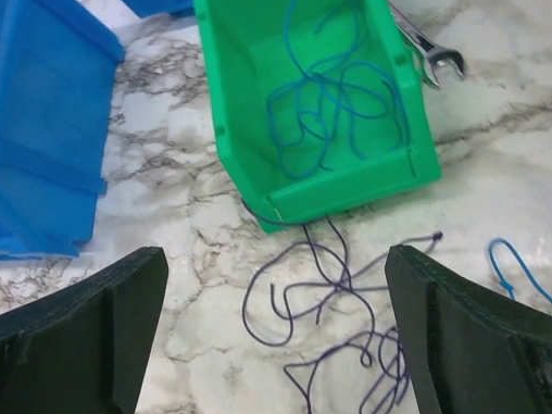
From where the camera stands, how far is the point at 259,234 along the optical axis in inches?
12.75

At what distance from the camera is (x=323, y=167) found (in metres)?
0.288

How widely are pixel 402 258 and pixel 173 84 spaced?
0.318 meters

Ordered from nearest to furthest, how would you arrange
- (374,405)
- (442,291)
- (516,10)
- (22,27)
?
(442,291)
(374,405)
(516,10)
(22,27)

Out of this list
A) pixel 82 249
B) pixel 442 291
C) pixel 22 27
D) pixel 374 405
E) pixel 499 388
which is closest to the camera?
pixel 499 388

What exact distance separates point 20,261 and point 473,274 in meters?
0.394

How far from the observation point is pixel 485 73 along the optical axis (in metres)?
0.287

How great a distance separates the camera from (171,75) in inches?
15.54

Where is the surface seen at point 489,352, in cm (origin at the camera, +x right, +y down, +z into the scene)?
(3.7, 2.6, 7.3)

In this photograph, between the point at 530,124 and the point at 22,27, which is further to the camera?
the point at 22,27

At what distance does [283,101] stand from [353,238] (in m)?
0.124

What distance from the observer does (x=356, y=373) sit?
0.274m

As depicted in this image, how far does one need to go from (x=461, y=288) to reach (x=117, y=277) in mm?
86

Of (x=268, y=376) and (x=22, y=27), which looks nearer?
(x=268, y=376)

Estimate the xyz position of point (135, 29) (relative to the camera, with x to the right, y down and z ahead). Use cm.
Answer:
(-14.1, -17.7, 42.7)

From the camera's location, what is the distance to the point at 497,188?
0.268 m

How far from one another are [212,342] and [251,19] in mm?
248

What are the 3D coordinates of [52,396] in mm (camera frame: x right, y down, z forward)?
(-42, 35, 81)

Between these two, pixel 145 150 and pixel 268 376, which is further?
pixel 145 150

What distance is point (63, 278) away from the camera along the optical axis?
1.264ft

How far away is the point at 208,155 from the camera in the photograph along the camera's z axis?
0.358 metres

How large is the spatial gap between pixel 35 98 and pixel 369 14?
0.255m

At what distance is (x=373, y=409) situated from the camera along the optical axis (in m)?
0.266
